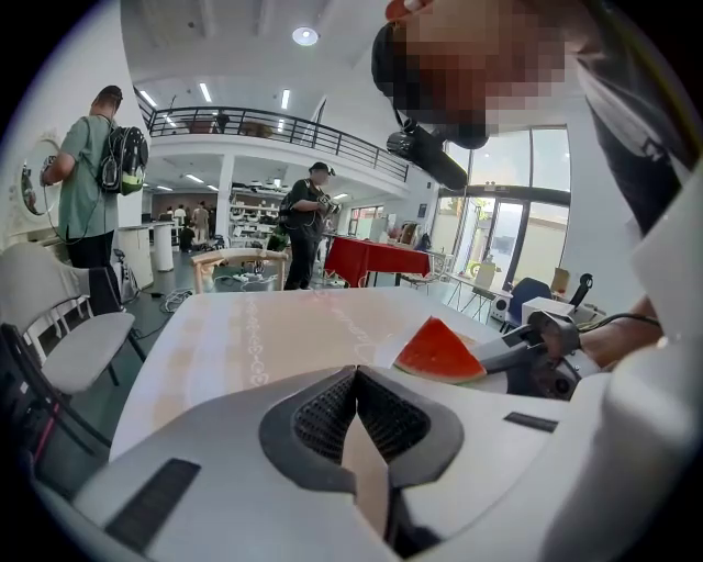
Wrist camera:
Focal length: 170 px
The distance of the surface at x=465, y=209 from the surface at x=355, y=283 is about 4.4 m.
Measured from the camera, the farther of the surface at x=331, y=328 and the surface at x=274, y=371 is the surface at x=331, y=328.
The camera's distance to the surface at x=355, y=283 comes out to 1.3 m.
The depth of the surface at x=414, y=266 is 1.5 m.
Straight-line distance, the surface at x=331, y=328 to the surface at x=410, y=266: 1.3 m.
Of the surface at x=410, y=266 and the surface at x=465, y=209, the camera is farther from the surface at x=465, y=209.
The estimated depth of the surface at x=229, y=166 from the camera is 2.8 m.
